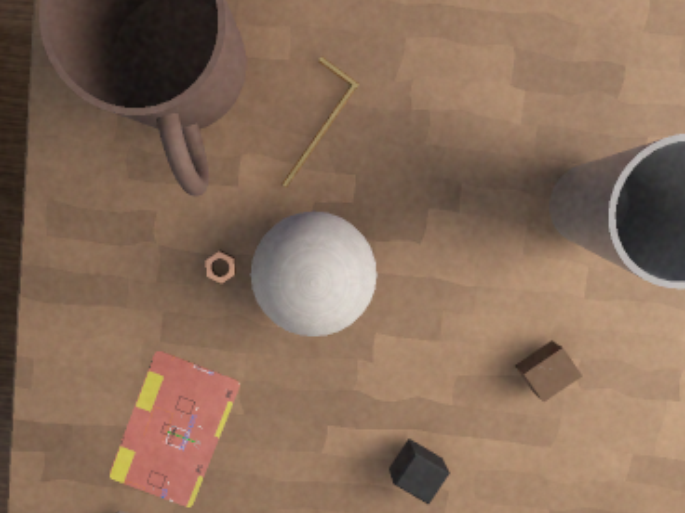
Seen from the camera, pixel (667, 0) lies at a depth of 40 cm.
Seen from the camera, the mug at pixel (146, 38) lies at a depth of 38 cm.
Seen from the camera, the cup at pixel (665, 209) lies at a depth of 37 cm.
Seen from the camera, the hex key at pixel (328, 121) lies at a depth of 39 cm.
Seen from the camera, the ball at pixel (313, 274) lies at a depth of 34 cm.
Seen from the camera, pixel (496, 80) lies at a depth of 40 cm.
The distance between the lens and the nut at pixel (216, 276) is 39 cm.
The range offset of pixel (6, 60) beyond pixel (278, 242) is 69 cm.
